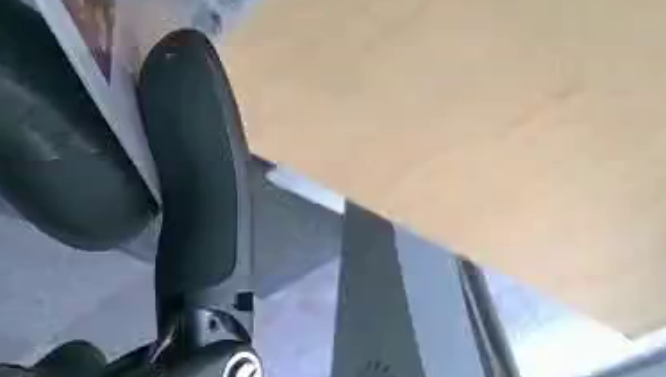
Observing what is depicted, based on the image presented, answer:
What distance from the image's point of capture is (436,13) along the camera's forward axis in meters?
0.252

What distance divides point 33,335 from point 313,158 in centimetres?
203.7

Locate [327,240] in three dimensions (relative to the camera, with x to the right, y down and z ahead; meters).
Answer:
(-0.021, 0.130, 1.951)

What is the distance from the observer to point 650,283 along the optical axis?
0.490 meters

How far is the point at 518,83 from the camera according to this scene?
0.968 ft

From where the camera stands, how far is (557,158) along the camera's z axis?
1.136ft

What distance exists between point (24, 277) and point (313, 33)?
1.780m

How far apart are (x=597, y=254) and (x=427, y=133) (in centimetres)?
17.8

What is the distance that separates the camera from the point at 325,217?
184.4 cm

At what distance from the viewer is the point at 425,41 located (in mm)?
264

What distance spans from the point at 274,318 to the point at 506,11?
2073 millimetres

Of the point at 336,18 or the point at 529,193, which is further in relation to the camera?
the point at 529,193

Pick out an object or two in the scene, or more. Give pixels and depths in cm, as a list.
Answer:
- wooden table (506, 93): 29.9 cm

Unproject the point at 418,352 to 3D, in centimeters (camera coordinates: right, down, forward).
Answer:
(13.1, 26.2, 126.3)

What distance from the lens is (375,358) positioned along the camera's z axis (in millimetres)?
1316

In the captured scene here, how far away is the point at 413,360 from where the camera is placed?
1.265 meters
